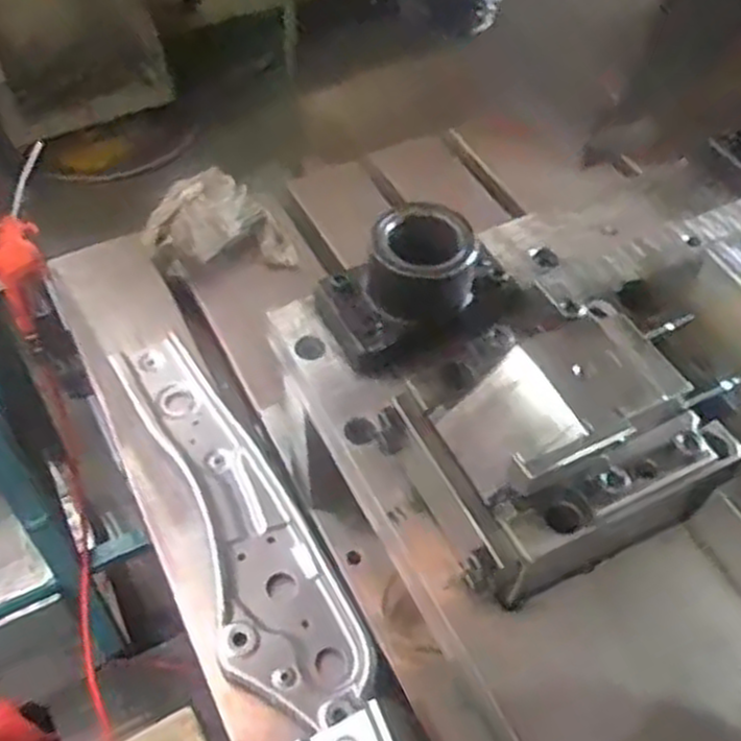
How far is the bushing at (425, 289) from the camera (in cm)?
55.8
